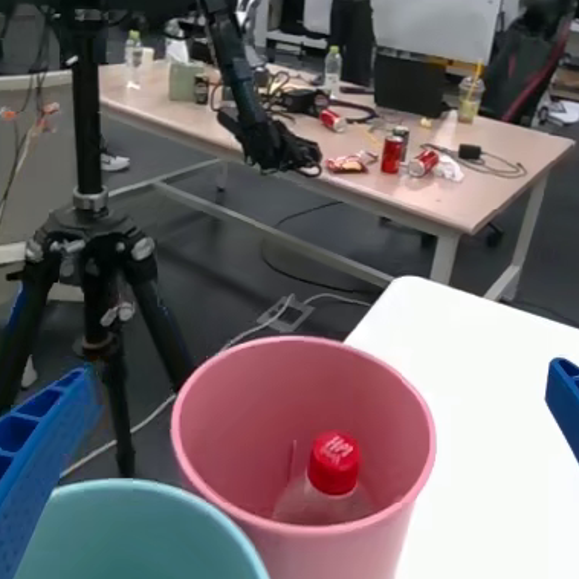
Taking the pink bin @ (237, 431) as reference, does the red cap @ (332, 462) lie to the right or left of it in the picture? -> right
Is the gripper opening of 1.2 cm too narrow to fit around the red cap @ (332, 462)? -> yes
